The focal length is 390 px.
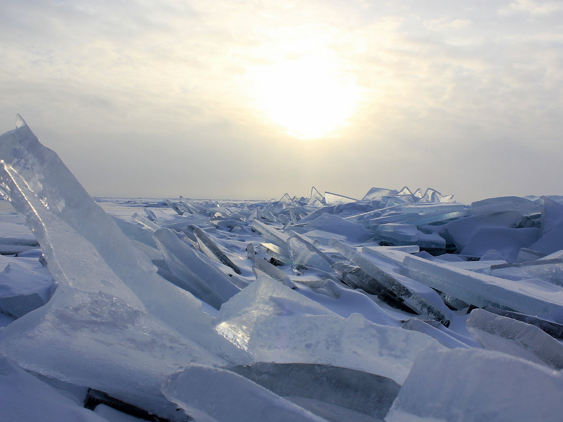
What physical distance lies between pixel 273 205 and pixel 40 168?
8.83 metres

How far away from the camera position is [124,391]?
0.64m

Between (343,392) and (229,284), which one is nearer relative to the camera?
(343,392)

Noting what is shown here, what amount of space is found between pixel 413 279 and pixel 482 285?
0.33 meters

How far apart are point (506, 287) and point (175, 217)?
197 inches

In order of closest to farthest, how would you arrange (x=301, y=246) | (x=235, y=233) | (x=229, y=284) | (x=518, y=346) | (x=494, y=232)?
(x=518, y=346) → (x=229, y=284) → (x=301, y=246) → (x=494, y=232) → (x=235, y=233)

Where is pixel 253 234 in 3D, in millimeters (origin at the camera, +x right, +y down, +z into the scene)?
(-311, 263, 4373)

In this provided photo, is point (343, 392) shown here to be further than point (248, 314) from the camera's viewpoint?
No

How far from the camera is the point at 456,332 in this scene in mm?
1317

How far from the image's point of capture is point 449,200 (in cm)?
685

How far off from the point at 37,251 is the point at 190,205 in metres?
5.95

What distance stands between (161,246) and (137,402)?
72 centimetres

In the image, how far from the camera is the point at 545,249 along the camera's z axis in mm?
2992

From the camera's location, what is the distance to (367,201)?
23.1ft

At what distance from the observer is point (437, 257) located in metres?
3.00

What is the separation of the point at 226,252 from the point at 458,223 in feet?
7.95

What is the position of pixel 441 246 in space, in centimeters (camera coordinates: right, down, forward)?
(142, 32, 340)

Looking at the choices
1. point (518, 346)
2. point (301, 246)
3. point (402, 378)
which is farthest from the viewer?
point (301, 246)

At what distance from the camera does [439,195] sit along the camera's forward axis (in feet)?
23.9

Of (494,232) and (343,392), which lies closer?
(343,392)

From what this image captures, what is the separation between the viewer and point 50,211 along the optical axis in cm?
65

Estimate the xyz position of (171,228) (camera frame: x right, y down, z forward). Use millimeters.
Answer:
(-802, 130, 2890)

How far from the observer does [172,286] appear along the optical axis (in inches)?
27.3
